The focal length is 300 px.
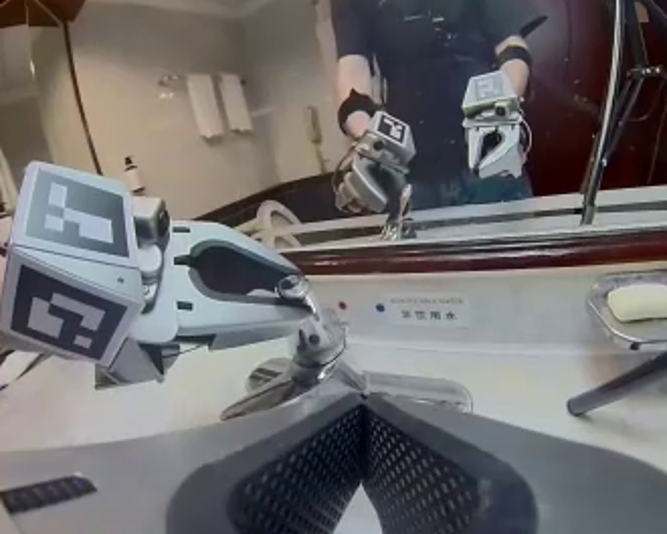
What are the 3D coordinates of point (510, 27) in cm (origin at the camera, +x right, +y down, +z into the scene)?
(41.2, -56.9, 52.5)

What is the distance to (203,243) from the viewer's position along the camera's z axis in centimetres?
22.6

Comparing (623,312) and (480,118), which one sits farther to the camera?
(480,118)

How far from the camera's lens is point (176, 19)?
136.2 centimetres

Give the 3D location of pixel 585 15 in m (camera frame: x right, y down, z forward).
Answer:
(0.977, -0.987, 0.727)

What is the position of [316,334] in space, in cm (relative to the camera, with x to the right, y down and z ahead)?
(-1.5, 6.0, 26.8)

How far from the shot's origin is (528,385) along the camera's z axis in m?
0.250

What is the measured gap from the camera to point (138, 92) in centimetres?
127.7

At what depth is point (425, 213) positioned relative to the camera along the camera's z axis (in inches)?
34.02

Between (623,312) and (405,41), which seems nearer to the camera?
(623,312)

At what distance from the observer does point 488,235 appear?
0.270 m

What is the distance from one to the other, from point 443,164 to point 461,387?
67.7cm

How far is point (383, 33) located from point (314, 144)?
1.247m

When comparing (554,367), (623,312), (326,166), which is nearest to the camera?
(623,312)

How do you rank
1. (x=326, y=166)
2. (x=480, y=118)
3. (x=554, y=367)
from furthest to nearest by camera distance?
(x=326, y=166)
(x=480, y=118)
(x=554, y=367)

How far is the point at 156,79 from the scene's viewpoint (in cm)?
134.1

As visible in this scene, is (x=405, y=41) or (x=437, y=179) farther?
(x=437, y=179)

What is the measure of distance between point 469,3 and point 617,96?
0.512 metres

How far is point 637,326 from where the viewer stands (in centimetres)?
16.2

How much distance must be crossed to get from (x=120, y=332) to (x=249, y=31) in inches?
90.39

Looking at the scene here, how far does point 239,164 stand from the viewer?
182.9cm

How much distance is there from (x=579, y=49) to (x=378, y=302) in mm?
1344

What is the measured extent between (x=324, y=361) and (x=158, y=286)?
0.157 m
